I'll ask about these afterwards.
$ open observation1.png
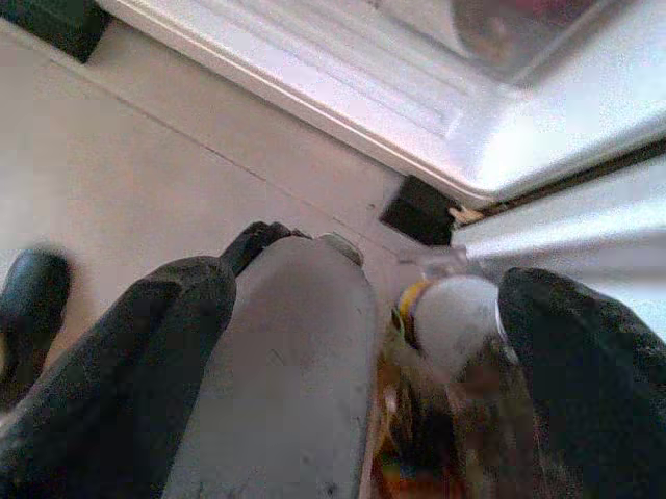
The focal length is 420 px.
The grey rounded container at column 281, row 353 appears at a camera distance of four inches.
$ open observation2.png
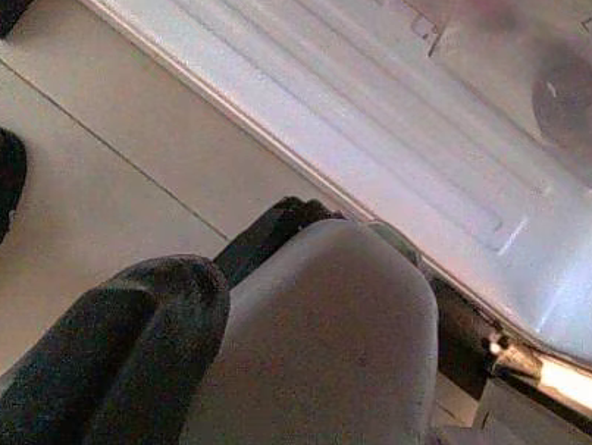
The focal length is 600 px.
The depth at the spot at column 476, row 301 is eighteen inches.
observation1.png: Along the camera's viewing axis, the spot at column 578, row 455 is three inches out.
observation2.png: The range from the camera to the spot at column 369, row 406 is five inches.
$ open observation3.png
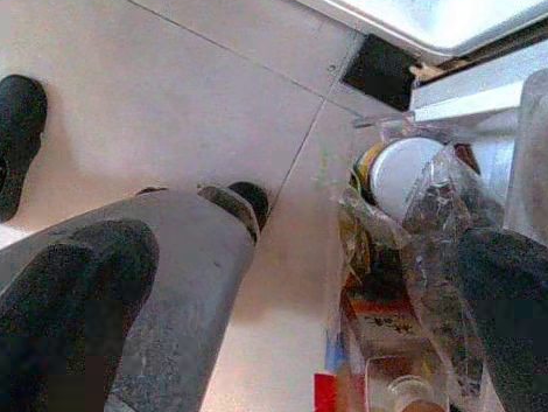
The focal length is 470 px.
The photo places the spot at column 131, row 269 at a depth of three inches.
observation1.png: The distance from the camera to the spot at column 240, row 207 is twenty-two inches.
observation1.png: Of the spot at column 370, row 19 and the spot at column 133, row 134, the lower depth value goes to the spot at column 370, row 19.
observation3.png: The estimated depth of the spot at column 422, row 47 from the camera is twenty-two inches.
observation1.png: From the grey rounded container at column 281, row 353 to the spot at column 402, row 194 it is sixteen inches.
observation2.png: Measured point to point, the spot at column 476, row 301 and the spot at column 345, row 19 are nine inches apart.
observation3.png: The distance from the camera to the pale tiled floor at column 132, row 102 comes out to twenty-five inches.
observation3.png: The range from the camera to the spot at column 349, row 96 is twenty-five inches.
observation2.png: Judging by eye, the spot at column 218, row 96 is nineteen inches from the camera.
